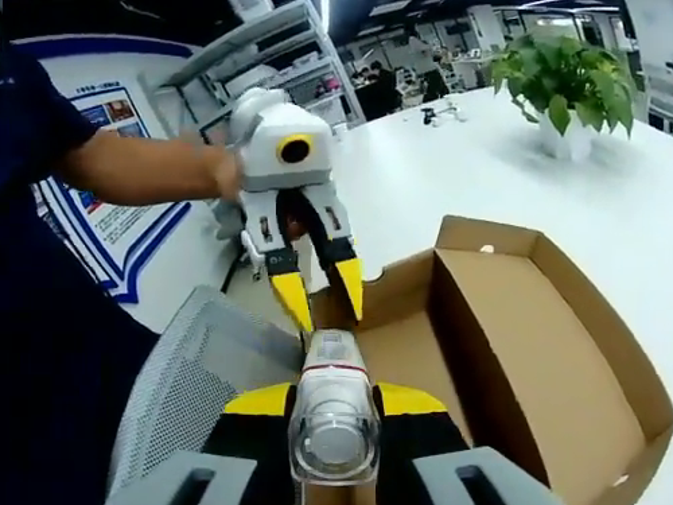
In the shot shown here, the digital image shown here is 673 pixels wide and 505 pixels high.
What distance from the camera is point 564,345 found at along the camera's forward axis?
183mm

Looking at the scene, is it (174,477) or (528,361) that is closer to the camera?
(174,477)

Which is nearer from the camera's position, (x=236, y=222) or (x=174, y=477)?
(x=174, y=477)

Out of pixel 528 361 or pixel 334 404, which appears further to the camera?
pixel 528 361

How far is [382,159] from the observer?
2.932 feet

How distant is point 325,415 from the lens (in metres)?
0.077

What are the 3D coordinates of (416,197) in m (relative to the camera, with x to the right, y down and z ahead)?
(0.175, -0.122, 0.598)

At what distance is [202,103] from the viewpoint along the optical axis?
2.668 metres

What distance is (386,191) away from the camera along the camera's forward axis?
2.232 feet

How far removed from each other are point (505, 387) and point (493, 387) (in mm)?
27

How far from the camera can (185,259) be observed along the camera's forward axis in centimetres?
185.3

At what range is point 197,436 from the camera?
0.222 metres

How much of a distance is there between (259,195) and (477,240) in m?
0.238

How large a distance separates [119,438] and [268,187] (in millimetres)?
282

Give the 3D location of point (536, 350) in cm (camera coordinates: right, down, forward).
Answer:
(16.2, 7.7, 17.7)

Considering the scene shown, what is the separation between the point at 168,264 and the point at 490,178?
1.857 metres

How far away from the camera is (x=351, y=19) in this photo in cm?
455.6

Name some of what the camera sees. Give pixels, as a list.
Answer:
- potted plant (561, 77)
- white table (656, 201)
